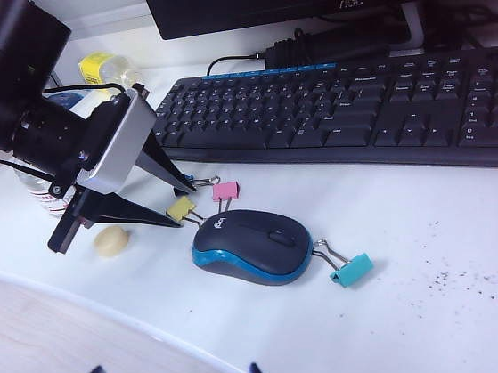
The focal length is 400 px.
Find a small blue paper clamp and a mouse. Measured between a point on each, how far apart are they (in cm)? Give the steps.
Small blue paper clamp: at (344, 275), depth ≈ 27.5 cm
Mouse: at (257, 247), depth ≈ 29.7 cm
Gap across the image ≈ 5.9 cm
Depth gap = 29.7 - 27.5 = 2.2 cm
Distance = sqrt(gap across the image^2 + depth gap^2) = sqrt(5.9^2 + 2.2^2) = 6.3 cm
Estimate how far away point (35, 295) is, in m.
0.485
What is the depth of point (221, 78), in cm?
52.4
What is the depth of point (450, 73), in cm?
36.7
